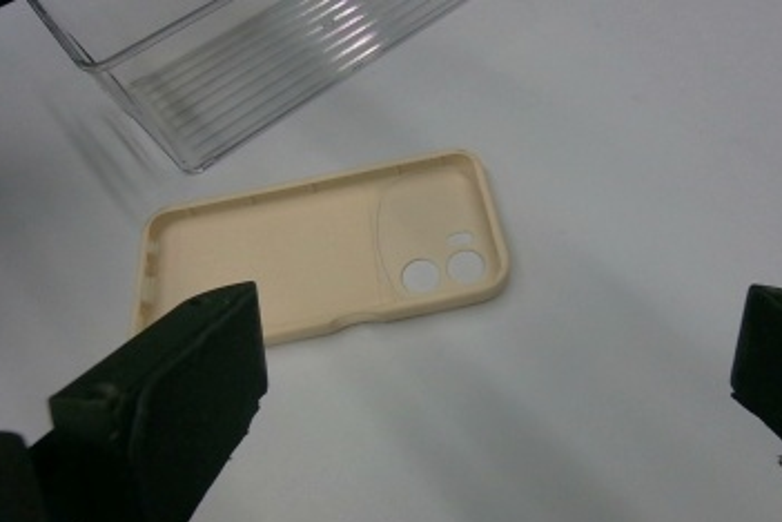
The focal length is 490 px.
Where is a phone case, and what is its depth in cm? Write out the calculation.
Pixel: (366, 244)
Edge pixels: (139, 292), (497, 219)
Apparent size = sqrt((497 - 139)**2 + (292 - 219)**2) = 365 px
Actual size ~ 17.2 cm
Depth = focal length * actual size / apparent size = 490 * 17.2 / 365 = 23.1 cm
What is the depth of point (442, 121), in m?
0.264
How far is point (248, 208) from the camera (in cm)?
24.7
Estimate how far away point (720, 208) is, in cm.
22.6
